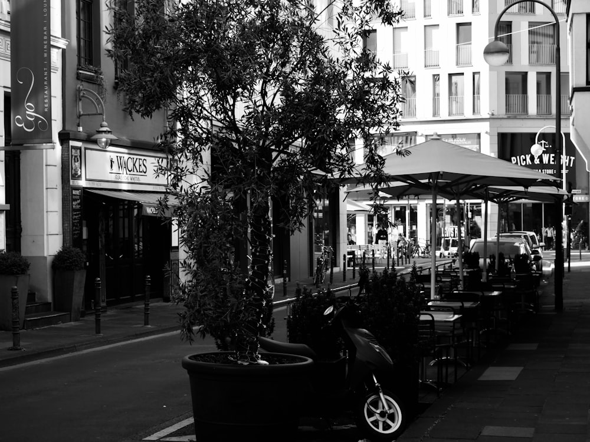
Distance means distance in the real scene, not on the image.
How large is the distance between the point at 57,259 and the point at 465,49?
4384 cm

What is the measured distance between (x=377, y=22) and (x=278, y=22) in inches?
1764

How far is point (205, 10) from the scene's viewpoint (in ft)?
23.6

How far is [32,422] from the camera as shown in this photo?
8406 mm

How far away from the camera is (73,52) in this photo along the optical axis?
62.2 ft

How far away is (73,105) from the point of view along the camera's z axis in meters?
18.9

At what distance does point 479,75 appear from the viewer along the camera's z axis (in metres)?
56.6

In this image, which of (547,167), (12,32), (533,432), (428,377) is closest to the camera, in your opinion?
(533,432)

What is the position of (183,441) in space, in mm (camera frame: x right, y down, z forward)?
(-964, 1914, 7449)

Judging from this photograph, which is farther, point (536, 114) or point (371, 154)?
point (536, 114)

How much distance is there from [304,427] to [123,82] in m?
3.52

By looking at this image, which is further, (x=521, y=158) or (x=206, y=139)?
(x=521, y=158)

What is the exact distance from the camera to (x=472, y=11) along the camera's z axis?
5675 centimetres

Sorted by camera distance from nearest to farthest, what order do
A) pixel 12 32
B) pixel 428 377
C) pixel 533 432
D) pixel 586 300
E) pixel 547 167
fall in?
pixel 533 432 → pixel 428 377 → pixel 12 32 → pixel 586 300 → pixel 547 167

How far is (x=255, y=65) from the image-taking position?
23.6 feet

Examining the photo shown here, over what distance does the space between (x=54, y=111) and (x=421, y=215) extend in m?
43.3

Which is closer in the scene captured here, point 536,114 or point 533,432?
point 533,432

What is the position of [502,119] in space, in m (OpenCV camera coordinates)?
(13.60, -6.67, 56.38)

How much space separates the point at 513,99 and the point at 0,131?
4532 centimetres

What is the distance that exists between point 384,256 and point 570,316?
1184 inches

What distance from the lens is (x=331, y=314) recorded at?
24.6 ft

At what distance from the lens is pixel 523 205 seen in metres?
57.9

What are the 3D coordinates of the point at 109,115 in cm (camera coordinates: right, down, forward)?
(-438, -250, 2030)
